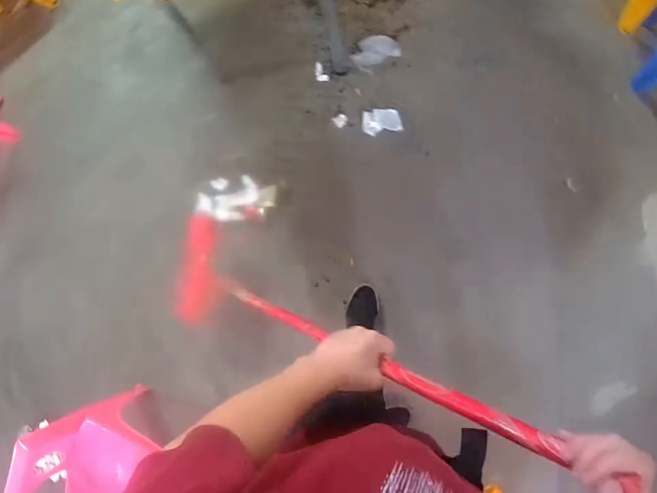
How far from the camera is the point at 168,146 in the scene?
4.535ft

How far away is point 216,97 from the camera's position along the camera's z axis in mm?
1362

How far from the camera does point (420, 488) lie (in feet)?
0.830

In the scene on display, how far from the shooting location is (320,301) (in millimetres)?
1349

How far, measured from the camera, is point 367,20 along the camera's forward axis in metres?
1.298

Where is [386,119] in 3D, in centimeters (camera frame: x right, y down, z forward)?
(19.9, -40.5, 128.6)

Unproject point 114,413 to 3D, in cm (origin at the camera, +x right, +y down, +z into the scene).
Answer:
(-57.6, 45.7, 96.7)

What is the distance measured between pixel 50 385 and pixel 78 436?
0.673 m

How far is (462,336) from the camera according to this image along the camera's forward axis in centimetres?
129.4

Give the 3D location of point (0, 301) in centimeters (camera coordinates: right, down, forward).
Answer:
(-141.8, 20.7, 139.7)

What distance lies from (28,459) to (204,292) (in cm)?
77.6

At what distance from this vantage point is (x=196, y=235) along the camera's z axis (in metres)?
1.336

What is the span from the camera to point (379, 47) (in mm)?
1299

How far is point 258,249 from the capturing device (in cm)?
133.4
